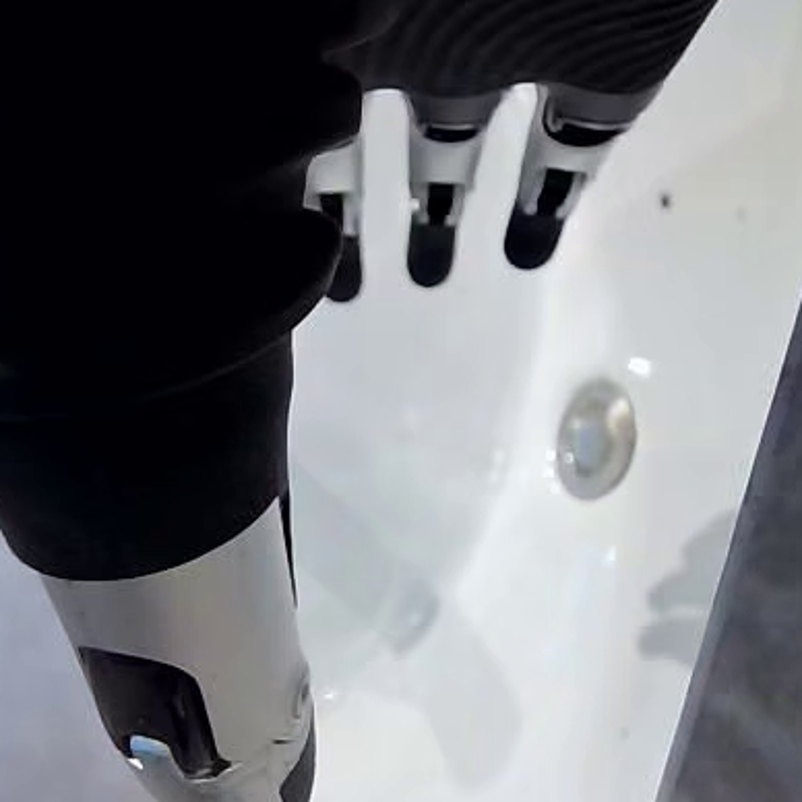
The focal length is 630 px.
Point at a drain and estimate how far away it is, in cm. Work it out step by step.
Pixel: (590, 437)
Edges: (591, 499), (601, 380)
Apparent size = √((601 − 591)² + (499 − 380)²) = 119 px
Physical size ≈ 5.3 cm
Depth = focal length × physical size ÷ apparent size = 630 × 5.3 ÷ 119 = 28.1 cm
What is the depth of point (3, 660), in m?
0.43
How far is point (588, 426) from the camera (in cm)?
28.7
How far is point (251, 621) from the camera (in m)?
0.07
